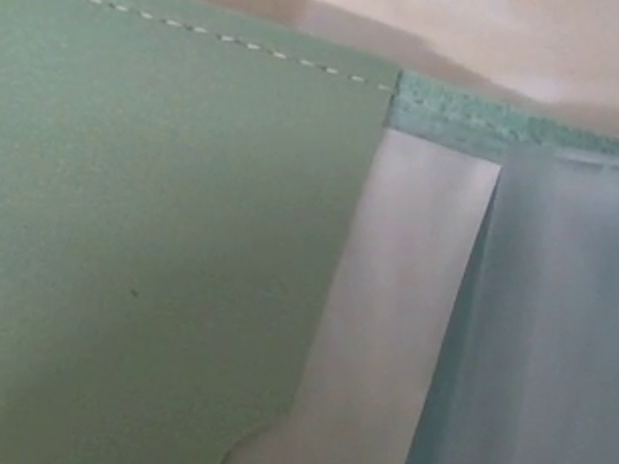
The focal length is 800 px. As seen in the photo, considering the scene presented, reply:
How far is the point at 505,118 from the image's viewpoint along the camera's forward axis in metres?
0.096

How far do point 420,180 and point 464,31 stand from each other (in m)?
0.018

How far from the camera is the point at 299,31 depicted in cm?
9.8

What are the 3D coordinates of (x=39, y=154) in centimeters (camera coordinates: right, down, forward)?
(-3.2, -0.9, 9.4)

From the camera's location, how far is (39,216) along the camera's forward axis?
9.5 centimetres

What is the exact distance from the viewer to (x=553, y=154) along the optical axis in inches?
3.68

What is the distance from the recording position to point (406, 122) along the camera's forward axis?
96 mm

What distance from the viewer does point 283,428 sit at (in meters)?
0.097

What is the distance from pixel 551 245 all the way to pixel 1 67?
0.067 meters

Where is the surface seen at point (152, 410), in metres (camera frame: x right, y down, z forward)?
(-0.019, 0.022, 0.095)

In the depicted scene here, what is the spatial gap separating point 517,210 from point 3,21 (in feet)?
0.209

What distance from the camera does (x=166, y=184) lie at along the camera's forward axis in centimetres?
9.4

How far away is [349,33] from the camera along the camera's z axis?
9.7 cm

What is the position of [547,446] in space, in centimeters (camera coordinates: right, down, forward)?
(2.8, 2.5, 9.1)

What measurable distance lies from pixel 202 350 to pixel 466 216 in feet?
0.116

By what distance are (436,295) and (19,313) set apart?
0.050m

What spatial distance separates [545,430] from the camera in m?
0.091
